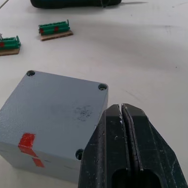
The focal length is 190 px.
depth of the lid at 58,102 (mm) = 153
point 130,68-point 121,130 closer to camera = point 121,130
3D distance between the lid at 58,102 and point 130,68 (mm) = 139
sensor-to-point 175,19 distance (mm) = 348
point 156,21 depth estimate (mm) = 342
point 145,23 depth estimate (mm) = 335
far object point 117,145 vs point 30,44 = point 30,44
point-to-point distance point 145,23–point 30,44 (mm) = 197
